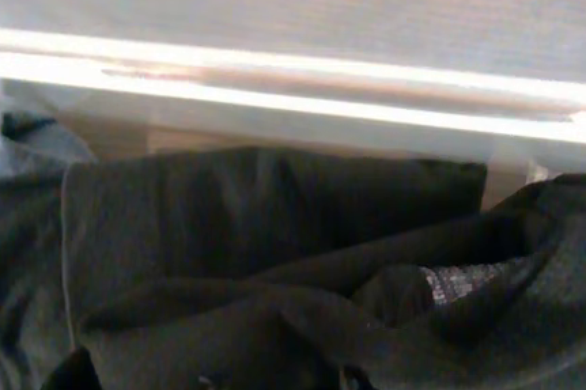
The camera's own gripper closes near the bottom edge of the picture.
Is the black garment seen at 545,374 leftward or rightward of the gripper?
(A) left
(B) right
(B) right
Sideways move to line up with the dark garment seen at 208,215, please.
1.7 centimeters to the left
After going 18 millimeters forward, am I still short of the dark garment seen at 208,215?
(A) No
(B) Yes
(B) Yes
